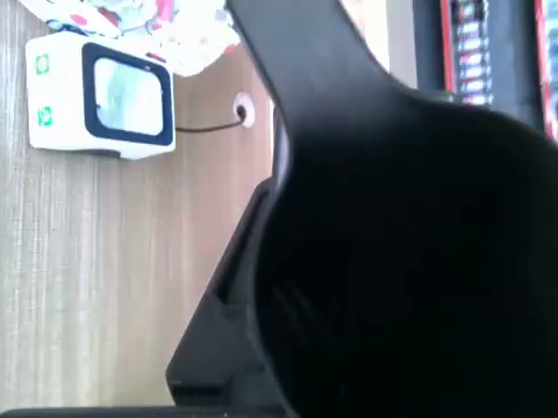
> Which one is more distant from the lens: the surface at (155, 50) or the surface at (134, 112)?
The surface at (155, 50)
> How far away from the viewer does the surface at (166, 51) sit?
0.440 meters
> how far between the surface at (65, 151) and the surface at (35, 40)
0.095 meters
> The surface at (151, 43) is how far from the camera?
0.414 meters
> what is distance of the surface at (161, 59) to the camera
0.444 meters
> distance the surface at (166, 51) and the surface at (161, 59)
0.012 meters
